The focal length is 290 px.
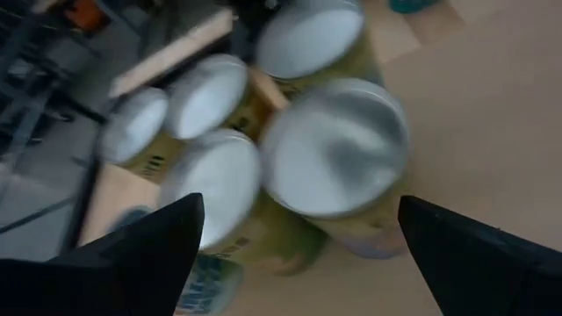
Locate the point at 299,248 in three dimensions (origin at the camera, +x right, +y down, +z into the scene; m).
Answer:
(0.011, 0.056, 0.182)

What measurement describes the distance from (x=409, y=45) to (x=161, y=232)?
32.3cm

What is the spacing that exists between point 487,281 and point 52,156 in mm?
3642

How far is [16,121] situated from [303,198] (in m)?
4.188

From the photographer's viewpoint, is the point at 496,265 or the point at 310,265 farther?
the point at 310,265

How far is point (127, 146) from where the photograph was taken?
0.201 meters

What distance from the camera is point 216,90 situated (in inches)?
7.27

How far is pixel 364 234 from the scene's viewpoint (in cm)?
13.8

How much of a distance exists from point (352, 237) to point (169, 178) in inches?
4.14

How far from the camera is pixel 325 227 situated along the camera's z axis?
0.133 metres

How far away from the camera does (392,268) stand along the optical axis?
177 millimetres

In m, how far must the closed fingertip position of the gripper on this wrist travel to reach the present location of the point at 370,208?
0.024

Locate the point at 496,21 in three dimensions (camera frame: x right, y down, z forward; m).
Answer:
(0.167, -0.109, 0.220)

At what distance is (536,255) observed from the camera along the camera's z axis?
0.205 feet

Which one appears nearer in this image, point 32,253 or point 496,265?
point 496,265

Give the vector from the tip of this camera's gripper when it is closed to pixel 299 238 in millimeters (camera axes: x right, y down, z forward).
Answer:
(0, 29, 66)

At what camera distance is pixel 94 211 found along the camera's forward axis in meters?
0.450

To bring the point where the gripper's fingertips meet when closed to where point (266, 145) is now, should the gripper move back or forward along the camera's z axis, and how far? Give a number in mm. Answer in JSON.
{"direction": "forward", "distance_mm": 31}

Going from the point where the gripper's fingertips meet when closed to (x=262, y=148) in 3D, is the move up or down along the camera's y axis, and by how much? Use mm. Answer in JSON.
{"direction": "up", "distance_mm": 25}

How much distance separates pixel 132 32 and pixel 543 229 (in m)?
3.875

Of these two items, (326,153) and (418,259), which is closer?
(418,259)

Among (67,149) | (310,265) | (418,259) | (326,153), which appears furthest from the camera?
(67,149)

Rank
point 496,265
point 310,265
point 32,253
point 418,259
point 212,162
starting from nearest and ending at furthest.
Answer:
point 496,265 < point 418,259 < point 212,162 < point 310,265 < point 32,253

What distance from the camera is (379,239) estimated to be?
0.150 meters

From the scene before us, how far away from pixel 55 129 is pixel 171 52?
11.286ft

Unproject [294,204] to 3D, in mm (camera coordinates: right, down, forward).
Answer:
(5, 18, 119)

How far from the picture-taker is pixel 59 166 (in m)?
2.646
